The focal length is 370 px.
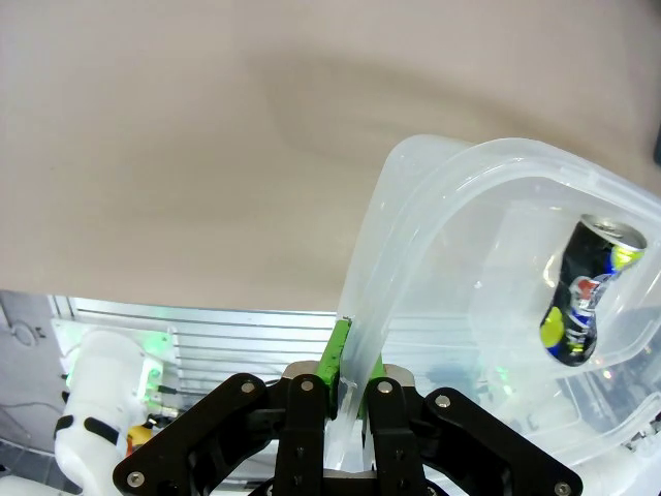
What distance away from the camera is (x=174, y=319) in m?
0.563

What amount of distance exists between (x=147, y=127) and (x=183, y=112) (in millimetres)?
35

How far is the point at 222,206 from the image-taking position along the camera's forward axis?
1.061 ft

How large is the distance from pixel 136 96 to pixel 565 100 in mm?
400

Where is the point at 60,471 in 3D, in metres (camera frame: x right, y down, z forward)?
(-2.033, 1.641, 1.926)

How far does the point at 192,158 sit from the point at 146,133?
4.7 centimetres

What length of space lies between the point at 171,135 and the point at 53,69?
0.133m

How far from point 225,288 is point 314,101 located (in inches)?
7.98

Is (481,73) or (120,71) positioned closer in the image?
(120,71)

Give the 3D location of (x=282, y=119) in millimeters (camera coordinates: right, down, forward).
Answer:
(-39, -109, 290)

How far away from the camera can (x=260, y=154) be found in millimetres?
303

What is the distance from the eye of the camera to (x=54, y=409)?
172.8 cm

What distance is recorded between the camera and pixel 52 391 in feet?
5.378

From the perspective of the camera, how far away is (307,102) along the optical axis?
28.5cm

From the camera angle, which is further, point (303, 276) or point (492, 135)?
point (303, 276)

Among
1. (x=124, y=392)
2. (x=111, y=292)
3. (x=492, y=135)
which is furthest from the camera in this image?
(x=124, y=392)

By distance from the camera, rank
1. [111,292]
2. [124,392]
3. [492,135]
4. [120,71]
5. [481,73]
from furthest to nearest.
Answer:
[124,392], [111,292], [492,135], [481,73], [120,71]

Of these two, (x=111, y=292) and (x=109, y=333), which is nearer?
(x=111, y=292)

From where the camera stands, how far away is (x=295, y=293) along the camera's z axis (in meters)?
0.386

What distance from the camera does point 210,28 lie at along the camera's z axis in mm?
241

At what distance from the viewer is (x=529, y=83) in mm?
293

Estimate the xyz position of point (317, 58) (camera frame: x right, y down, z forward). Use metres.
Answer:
(-0.010, -0.153, 0.267)

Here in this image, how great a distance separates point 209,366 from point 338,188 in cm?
45.1
